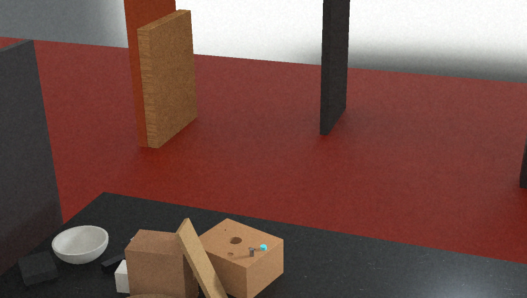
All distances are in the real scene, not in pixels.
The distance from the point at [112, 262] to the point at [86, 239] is 11.7 cm.
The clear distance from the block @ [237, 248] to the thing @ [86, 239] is 18.0 cm.
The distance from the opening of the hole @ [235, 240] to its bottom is 1.3 cm.
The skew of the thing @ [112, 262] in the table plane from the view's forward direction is 47°.
